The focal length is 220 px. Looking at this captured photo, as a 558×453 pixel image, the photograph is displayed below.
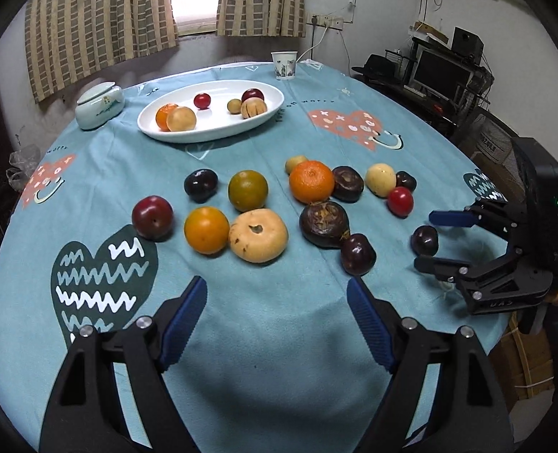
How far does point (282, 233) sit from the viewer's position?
0.168m

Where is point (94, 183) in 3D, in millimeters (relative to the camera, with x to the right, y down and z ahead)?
(-252, -56, 219)

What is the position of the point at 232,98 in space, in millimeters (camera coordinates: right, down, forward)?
(-92, -256, 380)

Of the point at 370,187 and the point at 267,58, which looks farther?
the point at 267,58

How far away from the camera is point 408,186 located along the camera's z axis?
0.761ft

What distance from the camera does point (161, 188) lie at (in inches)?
8.73

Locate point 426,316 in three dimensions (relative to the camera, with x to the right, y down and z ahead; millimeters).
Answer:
(125, 78, 146)

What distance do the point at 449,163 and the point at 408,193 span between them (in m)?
0.215

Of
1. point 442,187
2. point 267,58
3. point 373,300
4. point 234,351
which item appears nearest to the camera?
point 373,300

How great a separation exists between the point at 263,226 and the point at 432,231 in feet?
0.541

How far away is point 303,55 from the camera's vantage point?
38.84 inches

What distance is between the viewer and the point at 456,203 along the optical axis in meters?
0.241

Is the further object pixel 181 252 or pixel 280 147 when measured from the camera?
pixel 280 147

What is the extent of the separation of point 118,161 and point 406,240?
1.258 feet

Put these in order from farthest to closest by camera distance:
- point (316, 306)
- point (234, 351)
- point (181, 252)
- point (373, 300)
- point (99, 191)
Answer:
point (99, 191), point (181, 252), point (316, 306), point (234, 351), point (373, 300)

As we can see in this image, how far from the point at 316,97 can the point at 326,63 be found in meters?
1.006

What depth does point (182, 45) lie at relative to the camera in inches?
29.48

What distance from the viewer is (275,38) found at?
88.7 centimetres

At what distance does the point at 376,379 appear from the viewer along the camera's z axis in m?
0.116

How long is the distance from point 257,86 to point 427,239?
398mm

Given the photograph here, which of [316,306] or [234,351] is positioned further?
[316,306]

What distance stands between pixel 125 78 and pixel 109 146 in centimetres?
92.7

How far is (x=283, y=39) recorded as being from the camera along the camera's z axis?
0.900m
